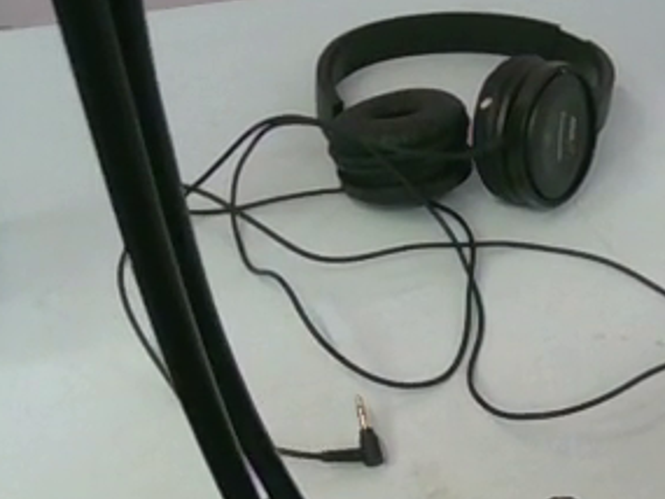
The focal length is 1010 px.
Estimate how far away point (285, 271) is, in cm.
45.4
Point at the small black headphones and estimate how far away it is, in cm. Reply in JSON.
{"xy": [409, 148], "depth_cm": 45.4}
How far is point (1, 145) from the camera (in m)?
0.51
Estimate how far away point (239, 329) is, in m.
0.43
